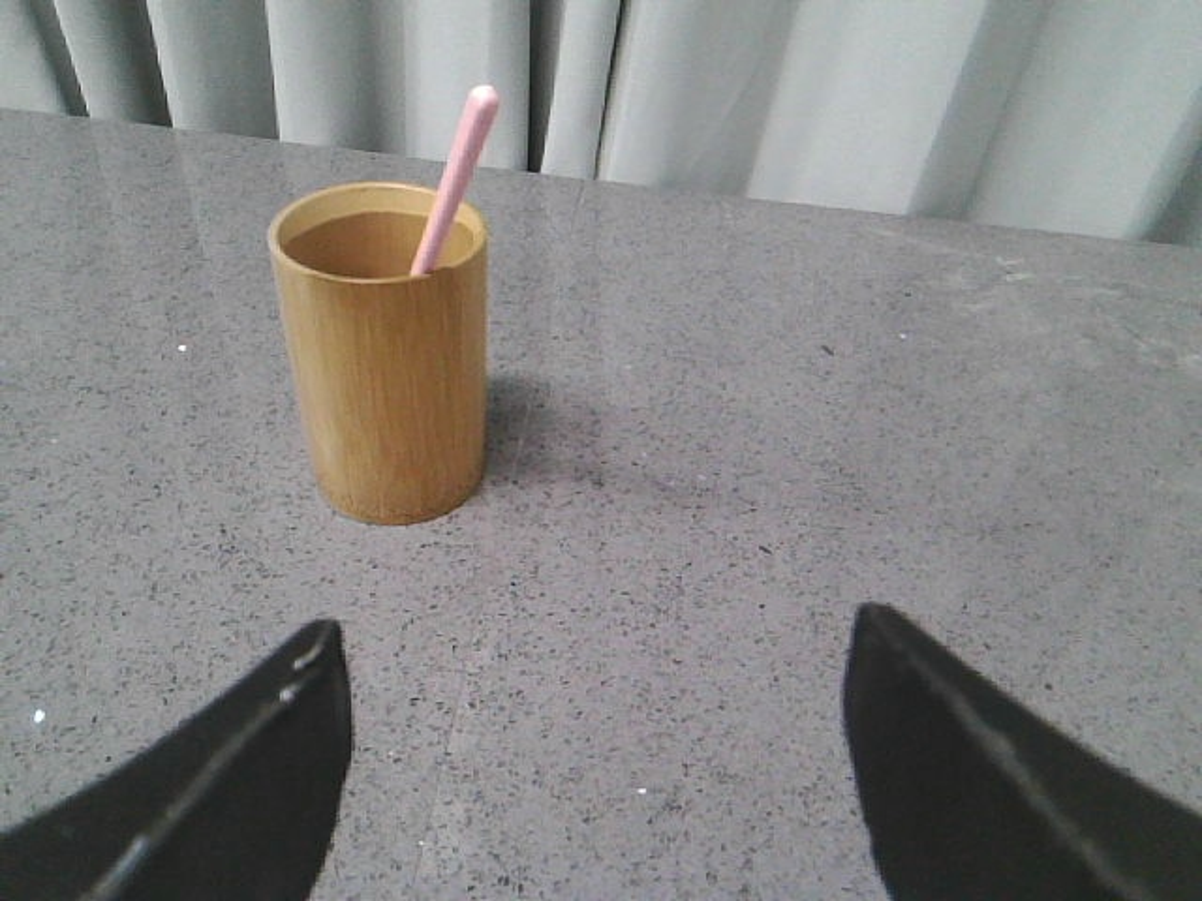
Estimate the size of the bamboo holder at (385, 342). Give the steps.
Real size ~ 14.6 cm
Edges: (378, 183), (378, 522)
Size in the image = 522 - 183 = 339 px
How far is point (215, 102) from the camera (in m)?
0.707
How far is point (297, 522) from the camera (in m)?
0.411
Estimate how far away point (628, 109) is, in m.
0.665
